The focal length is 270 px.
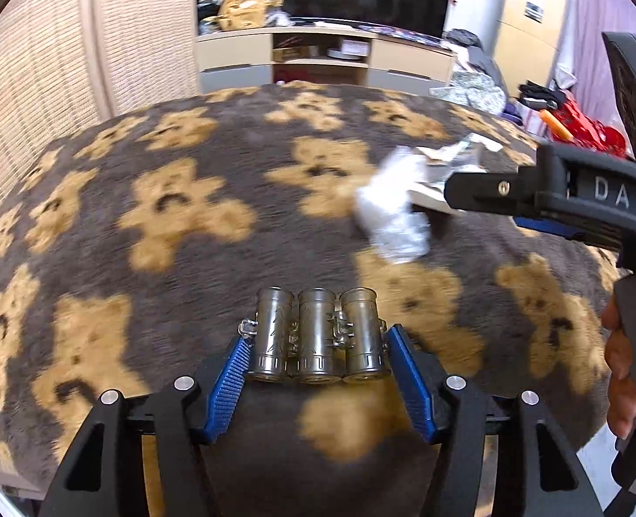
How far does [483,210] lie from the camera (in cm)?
10.8

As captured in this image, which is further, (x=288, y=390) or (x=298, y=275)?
(x=298, y=275)

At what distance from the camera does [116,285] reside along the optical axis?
0.139m

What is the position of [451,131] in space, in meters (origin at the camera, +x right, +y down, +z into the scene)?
(0.185, -0.177, 0.311)

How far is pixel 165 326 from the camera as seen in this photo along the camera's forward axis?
0.127m

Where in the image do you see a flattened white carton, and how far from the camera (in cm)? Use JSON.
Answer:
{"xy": [451, 155], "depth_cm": 18.2}

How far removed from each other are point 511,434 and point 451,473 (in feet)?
0.095

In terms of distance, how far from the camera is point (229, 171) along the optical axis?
215 millimetres

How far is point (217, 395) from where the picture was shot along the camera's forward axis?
2.67 inches

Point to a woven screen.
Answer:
(58, 90)

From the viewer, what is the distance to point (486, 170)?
0.827 feet

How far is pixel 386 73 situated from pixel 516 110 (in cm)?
83.3

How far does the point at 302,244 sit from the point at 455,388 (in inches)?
4.86

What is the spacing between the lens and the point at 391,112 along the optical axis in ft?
1.068

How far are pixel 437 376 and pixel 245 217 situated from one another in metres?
0.152

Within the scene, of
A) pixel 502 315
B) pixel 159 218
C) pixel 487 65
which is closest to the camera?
pixel 502 315

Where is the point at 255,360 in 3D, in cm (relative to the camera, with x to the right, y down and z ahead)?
(-2.5, 4.0, 9.9)

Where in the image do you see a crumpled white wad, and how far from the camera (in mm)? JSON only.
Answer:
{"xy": [393, 217], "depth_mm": 154}

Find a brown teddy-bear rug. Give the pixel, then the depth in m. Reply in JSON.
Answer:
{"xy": [189, 250], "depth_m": 0.160}

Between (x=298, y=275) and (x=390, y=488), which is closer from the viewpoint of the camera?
(x=390, y=488)

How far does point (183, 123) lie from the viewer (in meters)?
0.287
